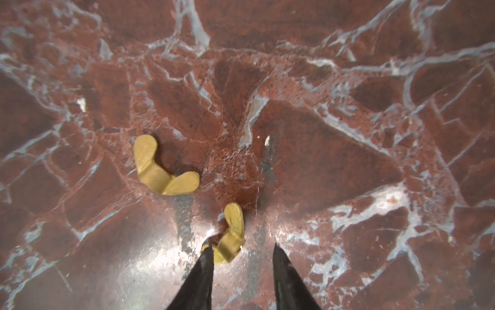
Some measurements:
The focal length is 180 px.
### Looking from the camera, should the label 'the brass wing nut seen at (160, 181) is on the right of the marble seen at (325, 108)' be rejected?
Yes.

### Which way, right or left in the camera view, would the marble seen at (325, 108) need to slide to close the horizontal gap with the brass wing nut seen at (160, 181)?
Left.

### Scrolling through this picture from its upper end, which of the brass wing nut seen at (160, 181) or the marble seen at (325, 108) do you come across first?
The marble.

